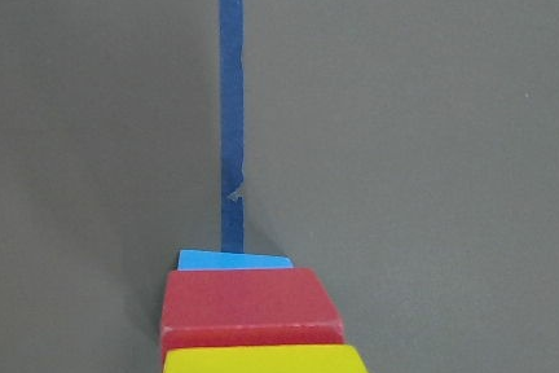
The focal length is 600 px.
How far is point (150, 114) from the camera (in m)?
0.25
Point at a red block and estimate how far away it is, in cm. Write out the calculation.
Location: (214, 307)
Edges: (162, 315), (331, 300)
Apparent size = √((331 − 162)² + (315 − 300)²) = 170 px
Physical size ≈ 5.2 cm
Distance from the camera = focal length × physical size / apparent size = 600 × 5.2 / 170 = 18.4 cm
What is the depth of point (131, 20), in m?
0.25
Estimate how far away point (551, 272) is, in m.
0.27
